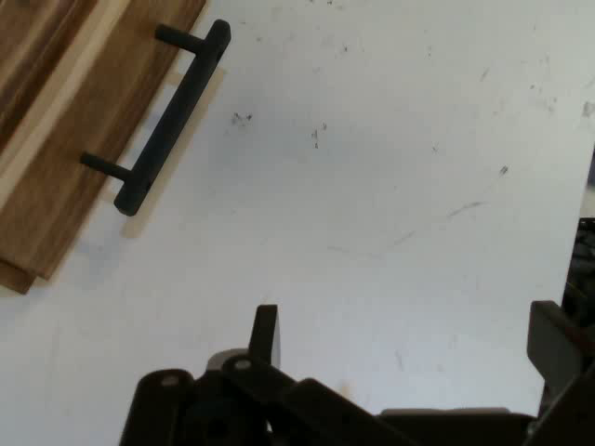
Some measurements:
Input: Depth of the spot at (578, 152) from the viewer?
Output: 505 millimeters
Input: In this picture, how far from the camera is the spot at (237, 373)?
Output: 123 millimeters
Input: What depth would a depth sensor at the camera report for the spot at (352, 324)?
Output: 458 millimeters
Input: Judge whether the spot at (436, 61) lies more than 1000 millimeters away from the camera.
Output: No
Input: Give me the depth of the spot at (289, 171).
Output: 502 millimeters
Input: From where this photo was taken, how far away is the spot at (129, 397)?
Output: 444 millimeters
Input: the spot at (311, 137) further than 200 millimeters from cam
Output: Yes
